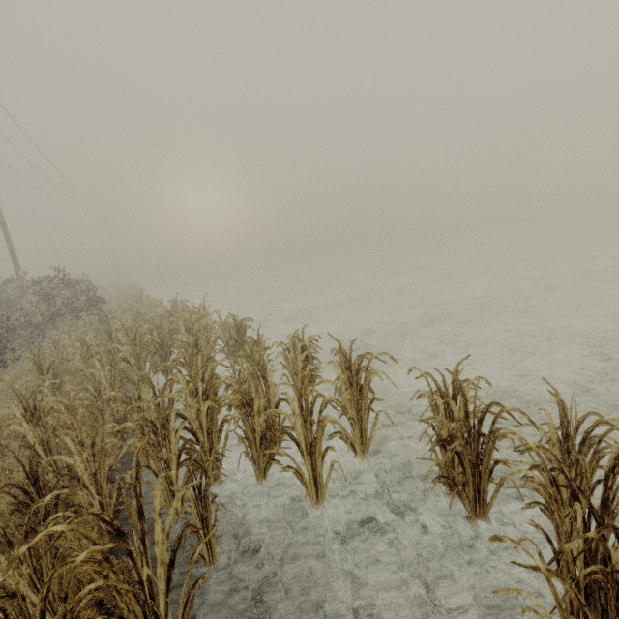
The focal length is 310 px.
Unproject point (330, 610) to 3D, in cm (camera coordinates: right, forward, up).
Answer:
(19, 280, -273)

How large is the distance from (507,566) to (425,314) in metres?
8.81

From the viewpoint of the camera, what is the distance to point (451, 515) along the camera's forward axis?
3559mm

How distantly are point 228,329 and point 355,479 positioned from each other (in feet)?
18.8

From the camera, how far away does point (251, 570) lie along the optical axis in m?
3.24

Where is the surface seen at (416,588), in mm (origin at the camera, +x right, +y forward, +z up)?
(994, 2879, -2596)

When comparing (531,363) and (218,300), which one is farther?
(218,300)

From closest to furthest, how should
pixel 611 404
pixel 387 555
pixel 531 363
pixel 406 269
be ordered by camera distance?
pixel 387 555
pixel 611 404
pixel 531 363
pixel 406 269

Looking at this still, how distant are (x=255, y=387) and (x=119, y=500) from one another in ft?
8.22

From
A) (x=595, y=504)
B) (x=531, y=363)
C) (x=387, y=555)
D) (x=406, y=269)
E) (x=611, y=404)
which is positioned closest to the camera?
(x=387, y=555)

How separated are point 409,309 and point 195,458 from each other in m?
9.75

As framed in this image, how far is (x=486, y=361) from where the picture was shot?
7.06 m

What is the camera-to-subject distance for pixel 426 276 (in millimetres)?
18578

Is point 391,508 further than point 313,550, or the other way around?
point 391,508

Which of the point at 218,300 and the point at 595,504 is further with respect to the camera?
the point at 218,300

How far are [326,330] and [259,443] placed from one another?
7263 millimetres

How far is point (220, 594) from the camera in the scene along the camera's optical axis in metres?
3.04

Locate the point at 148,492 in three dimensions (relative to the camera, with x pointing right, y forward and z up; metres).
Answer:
(-2.34, 4.50, -2.66)

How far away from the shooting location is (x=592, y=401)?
5109 millimetres

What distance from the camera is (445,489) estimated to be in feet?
12.2
